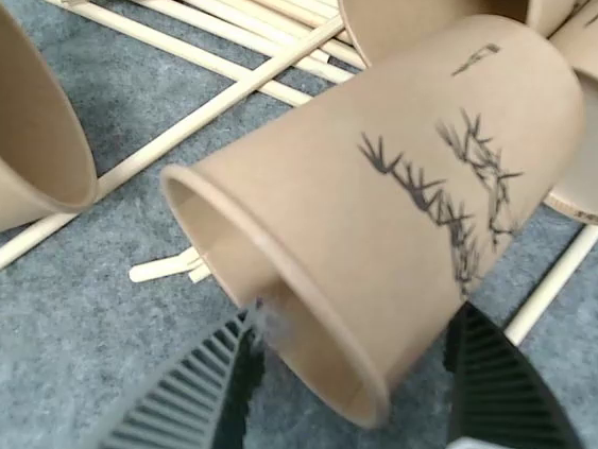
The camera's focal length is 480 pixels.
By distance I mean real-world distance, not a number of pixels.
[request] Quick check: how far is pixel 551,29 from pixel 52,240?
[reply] 165 millimetres.
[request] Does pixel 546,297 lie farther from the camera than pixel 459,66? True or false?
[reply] True.
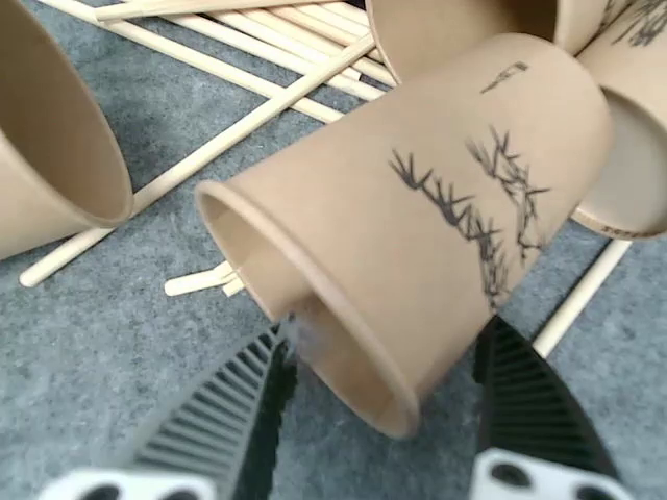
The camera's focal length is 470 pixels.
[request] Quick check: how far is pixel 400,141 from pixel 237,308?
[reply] 88 millimetres.
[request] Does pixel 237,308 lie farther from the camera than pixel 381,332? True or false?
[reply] True.
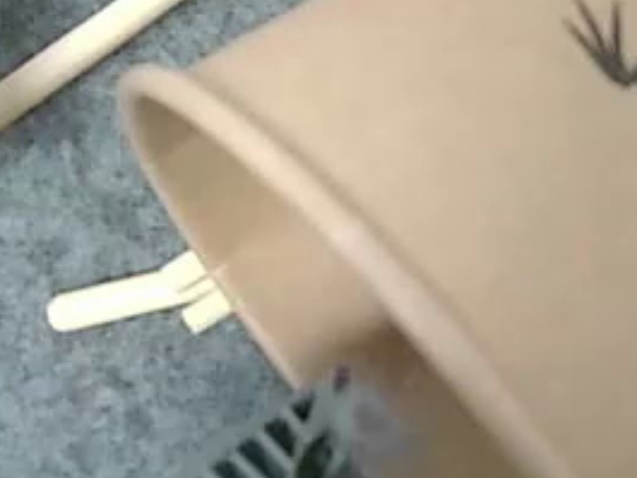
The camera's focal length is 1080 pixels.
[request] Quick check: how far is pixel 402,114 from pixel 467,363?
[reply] 21 millimetres.
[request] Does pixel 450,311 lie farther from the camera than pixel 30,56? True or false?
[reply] False.
